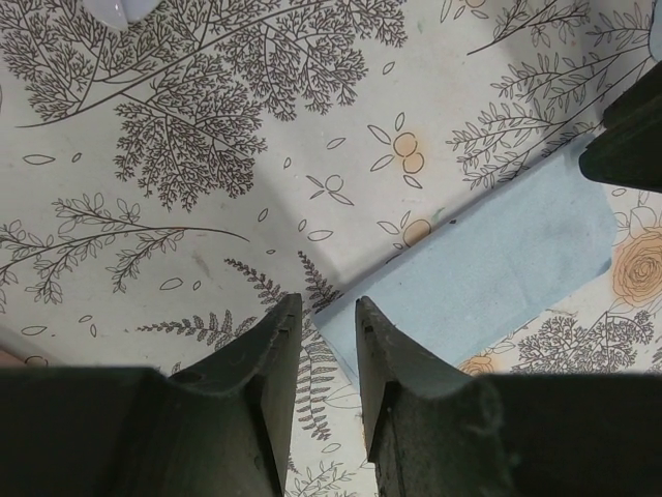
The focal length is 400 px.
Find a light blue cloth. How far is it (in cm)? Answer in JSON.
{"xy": [536, 238], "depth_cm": 18.2}
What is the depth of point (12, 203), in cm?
13.3
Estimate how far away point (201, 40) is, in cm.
13.1
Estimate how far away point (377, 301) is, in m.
0.173
